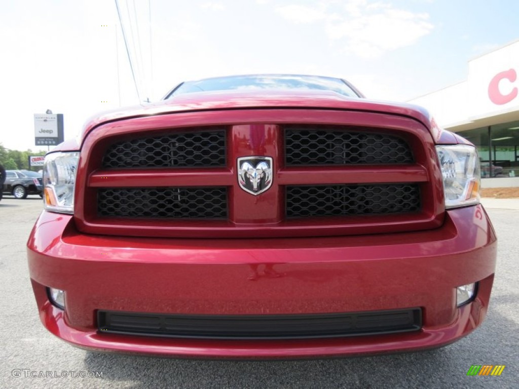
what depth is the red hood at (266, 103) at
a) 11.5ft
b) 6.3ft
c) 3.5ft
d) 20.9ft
b
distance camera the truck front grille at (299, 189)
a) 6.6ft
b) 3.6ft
a
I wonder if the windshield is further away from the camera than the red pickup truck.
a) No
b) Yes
b
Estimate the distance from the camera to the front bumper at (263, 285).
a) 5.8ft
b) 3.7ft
a
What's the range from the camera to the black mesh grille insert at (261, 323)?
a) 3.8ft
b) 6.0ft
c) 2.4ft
b
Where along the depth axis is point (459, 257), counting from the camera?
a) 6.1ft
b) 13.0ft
a
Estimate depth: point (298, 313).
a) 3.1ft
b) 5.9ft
b
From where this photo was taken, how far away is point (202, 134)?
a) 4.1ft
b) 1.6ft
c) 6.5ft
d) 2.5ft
c
